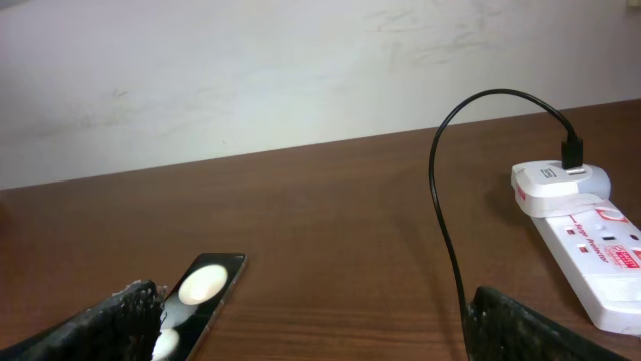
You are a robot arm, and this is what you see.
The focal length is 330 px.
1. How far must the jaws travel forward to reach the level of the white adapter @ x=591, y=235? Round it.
That'd be 16 centimetres.
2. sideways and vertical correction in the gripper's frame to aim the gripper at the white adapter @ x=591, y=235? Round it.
It's 23 centimetres to the right and 9 centimetres down in the gripper's frame.
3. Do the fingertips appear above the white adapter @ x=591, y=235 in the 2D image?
No.
